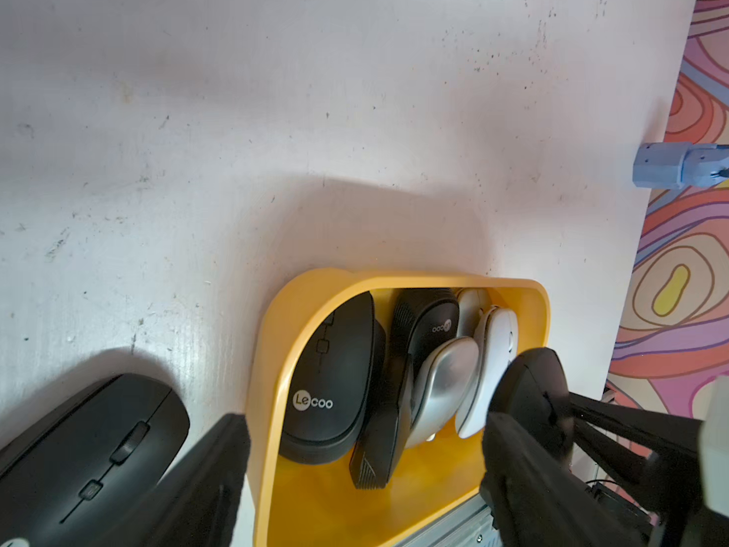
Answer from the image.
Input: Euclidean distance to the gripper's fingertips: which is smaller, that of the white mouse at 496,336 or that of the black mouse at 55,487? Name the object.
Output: The black mouse
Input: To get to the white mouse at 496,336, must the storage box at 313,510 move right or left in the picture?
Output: Right
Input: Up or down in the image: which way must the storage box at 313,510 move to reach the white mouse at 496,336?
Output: Up
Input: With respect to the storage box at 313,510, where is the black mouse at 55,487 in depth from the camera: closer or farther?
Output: Closer
